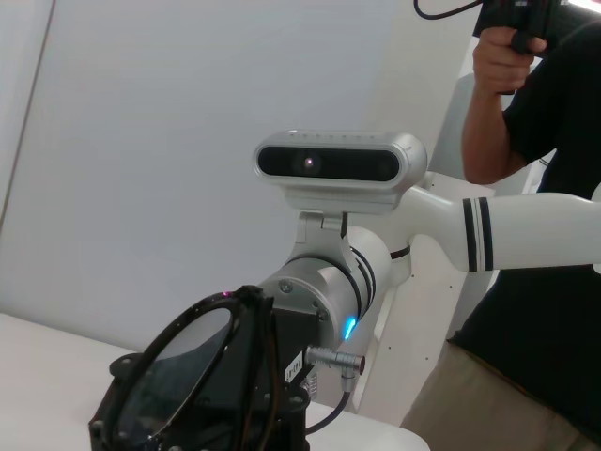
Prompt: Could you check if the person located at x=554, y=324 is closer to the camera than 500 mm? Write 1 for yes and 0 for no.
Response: 0

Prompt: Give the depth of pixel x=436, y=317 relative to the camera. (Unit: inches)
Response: 66.4 in

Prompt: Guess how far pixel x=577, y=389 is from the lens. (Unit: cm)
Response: 74.0 cm

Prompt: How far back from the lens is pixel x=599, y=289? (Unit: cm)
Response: 70.8 cm

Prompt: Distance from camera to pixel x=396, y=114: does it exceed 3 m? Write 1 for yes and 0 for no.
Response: 0

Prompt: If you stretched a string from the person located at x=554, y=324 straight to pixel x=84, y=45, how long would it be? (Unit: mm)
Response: 683 mm

